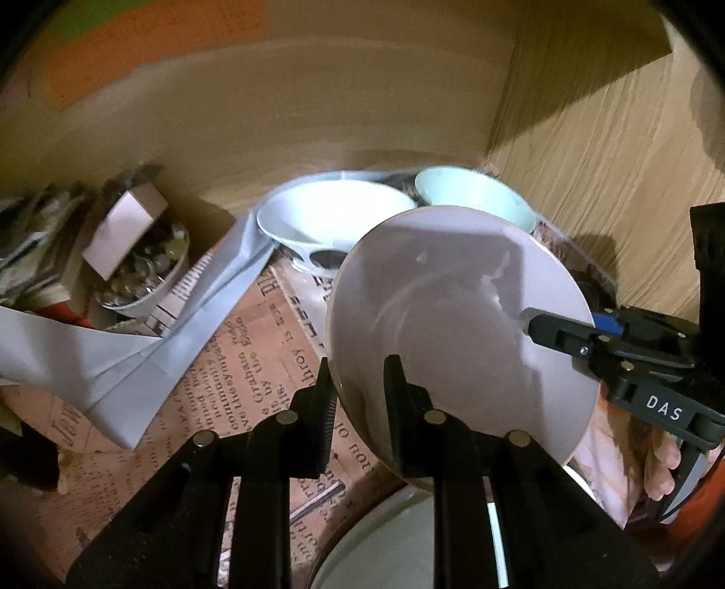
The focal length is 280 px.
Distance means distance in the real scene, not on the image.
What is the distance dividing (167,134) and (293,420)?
22.3 cm

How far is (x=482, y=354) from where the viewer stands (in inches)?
6.64

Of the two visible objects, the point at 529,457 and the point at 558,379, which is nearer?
the point at 529,457

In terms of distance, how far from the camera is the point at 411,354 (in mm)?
164

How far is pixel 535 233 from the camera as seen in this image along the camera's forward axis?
0.317 meters

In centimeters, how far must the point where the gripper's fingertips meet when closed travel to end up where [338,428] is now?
7.0

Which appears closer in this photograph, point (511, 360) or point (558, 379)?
point (558, 379)

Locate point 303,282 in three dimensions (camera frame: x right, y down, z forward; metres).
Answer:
(-0.053, -0.009, 0.248)

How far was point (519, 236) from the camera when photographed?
15.9 cm

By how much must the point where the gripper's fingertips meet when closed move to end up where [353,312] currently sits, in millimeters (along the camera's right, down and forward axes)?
(-4, -25, 8)

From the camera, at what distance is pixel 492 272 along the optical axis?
17.2cm

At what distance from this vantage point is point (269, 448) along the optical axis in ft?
0.206

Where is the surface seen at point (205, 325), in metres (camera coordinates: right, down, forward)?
(-0.121, 0.026, 0.189)

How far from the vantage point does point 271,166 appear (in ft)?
0.735

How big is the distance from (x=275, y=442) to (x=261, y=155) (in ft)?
0.743

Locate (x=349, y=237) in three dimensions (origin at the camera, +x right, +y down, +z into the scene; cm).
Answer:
(-1.2, -5.4, 27.2)

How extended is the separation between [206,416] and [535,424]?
0.699ft

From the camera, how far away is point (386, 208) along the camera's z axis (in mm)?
275

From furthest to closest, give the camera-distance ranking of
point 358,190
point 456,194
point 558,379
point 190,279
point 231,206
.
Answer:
point 456,194
point 358,190
point 231,206
point 190,279
point 558,379

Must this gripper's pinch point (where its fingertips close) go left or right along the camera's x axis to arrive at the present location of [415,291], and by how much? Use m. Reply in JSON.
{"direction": "right", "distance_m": 0.034}

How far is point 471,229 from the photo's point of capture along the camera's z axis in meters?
0.164

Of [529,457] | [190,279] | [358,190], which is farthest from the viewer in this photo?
[358,190]

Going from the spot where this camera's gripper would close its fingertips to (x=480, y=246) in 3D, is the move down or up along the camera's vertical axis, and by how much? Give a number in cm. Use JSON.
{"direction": "up", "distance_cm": 6.5}

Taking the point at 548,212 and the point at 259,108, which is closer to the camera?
the point at 259,108

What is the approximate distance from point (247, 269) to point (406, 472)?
0.201 meters

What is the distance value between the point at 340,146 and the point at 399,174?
8.6 centimetres

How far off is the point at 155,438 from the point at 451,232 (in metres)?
0.252
